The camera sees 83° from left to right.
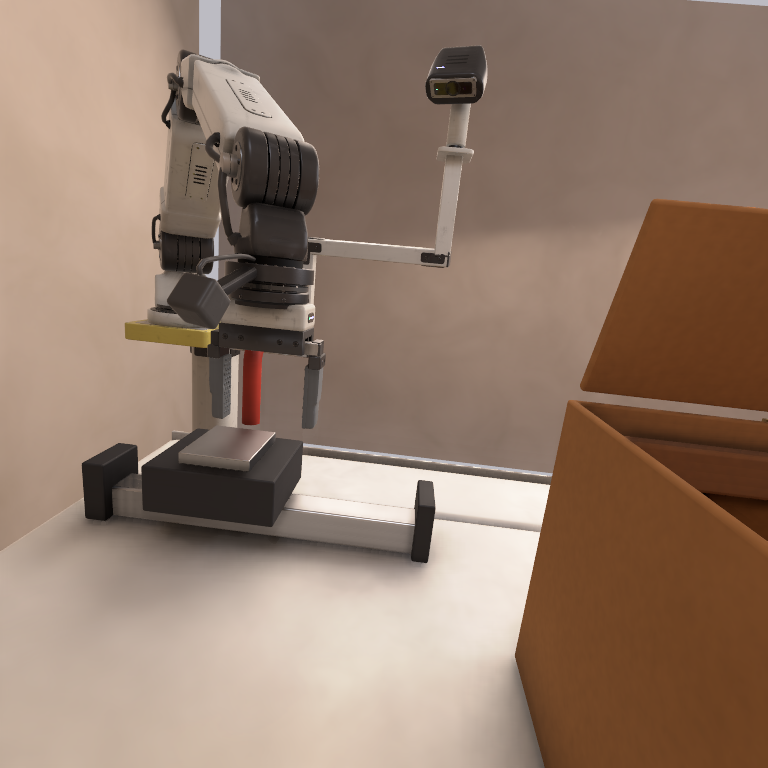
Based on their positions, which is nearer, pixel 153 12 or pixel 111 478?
pixel 111 478

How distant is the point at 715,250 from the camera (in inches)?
7.88

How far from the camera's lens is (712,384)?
0.780ft

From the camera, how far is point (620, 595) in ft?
0.56

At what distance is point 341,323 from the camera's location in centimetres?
274.5

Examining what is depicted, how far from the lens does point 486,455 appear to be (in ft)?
9.45

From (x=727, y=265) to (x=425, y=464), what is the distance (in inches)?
16.44

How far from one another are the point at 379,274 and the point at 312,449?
221.8cm

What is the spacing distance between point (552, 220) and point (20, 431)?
2643mm

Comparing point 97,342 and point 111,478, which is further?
point 97,342

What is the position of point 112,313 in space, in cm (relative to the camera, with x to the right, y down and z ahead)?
(-99.6, -25.9, 158.1)

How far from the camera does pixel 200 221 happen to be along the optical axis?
739 mm

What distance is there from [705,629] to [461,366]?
2668 mm

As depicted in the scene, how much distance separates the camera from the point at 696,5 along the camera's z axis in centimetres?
224.0

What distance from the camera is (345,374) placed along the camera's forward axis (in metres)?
2.82

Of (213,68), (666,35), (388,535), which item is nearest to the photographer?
(388,535)

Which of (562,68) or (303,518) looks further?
(562,68)

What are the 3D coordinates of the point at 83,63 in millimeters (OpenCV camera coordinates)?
(-924, -986, 1325)

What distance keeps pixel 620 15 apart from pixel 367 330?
84.60 inches

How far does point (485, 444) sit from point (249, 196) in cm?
271.9

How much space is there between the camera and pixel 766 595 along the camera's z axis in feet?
0.35

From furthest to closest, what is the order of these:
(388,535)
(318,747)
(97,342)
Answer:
(97,342)
(388,535)
(318,747)

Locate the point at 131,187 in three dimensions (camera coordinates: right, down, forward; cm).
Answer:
(-94.1, -73.2, 160.6)
